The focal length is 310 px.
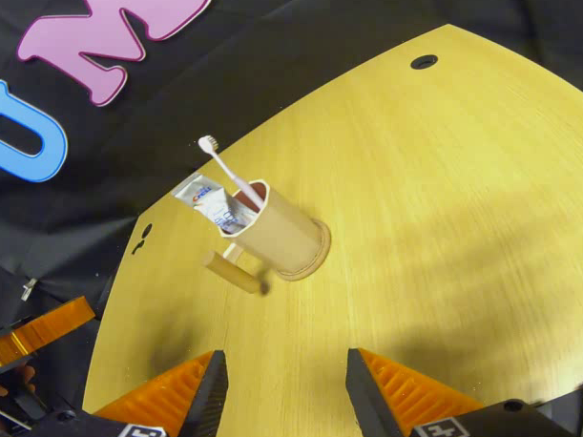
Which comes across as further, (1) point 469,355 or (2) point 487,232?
(2) point 487,232

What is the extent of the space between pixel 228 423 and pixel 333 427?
0.140 meters

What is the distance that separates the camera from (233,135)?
2.384 feet

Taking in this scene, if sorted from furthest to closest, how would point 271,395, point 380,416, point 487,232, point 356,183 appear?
1. point 356,183
2. point 271,395
3. point 487,232
4. point 380,416

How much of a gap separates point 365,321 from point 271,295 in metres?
0.140

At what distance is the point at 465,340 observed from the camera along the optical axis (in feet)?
0.659

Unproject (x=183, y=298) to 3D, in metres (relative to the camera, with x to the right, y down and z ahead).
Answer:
(-0.185, 0.156, 0.492)

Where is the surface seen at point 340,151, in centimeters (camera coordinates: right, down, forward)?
(7.7, -11.9, 46.6)

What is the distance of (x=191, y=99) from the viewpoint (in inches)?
24.18

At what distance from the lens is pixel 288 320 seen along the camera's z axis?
0.332 metres

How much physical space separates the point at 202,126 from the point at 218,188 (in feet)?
1.405

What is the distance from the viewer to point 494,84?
1.084ft

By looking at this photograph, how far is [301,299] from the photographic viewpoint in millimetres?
339

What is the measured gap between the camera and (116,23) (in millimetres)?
409

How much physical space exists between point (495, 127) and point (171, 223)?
0.688m

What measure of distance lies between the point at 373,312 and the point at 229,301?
223 millimetres

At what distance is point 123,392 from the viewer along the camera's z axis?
1.440 ft

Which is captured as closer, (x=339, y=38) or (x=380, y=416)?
(x=380, y=416)

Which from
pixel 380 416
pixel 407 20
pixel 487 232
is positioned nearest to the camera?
pixel 380 416

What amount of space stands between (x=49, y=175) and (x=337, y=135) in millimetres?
785

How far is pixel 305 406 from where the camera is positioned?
0.245 metres

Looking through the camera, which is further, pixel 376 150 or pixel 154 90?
pixel 154 90

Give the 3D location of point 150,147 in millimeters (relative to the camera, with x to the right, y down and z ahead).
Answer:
(-355, -207, 702)
